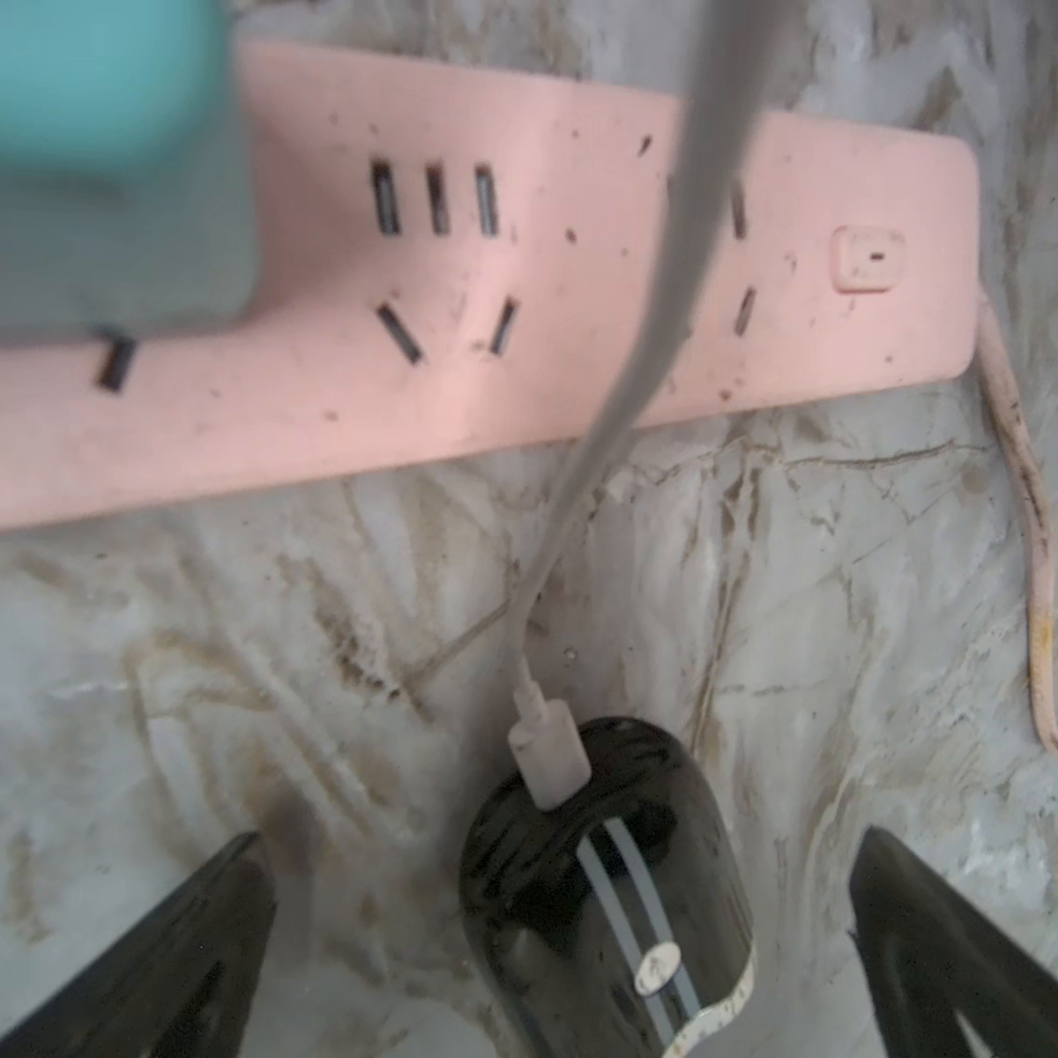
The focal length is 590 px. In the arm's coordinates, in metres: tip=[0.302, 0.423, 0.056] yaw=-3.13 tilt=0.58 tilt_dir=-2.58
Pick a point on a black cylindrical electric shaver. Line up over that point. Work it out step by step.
Black cylindrical electric shaver: pixel (609, 897)
Where the gripper would land: (513, 791)
Gap right in the image ≈ 0.011 m
Gap up in the image ≈ -0.011 m
Image right, in the arm's axes = (cos(yaw), sin(yaw)) = (cos(-3.13), sin(-3.13)) = (-1.000, -0.012)
Image up, in the arm's axes = (-sin(yaw), cos(yaw)) = (0.012, -1.000)
Move = gap right × image right + gap up × image up = 0.011 × (-1.000, -0.012) + (-0.011) × (0.012, -1.000) = (-0.011, 0.011) m
New position = tip + move = (0.302, 0.423) + (-0.011, 0.011) = (0.291, 0.434) m
Length of the move = √((-0.011)² + 0.011²) = 0.016 m
Lined up before the move (within 0.02 m)? 0.016 < 0.02, so yes
